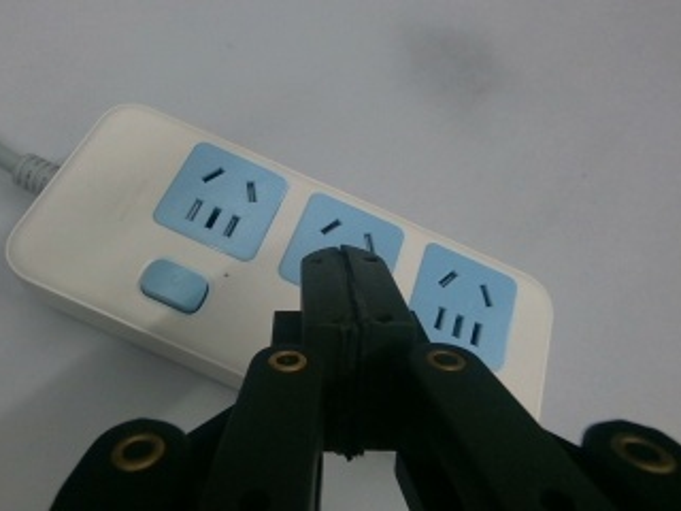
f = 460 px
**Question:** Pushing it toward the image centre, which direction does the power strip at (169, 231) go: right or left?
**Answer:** Right

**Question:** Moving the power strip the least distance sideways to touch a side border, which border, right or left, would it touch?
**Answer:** Left

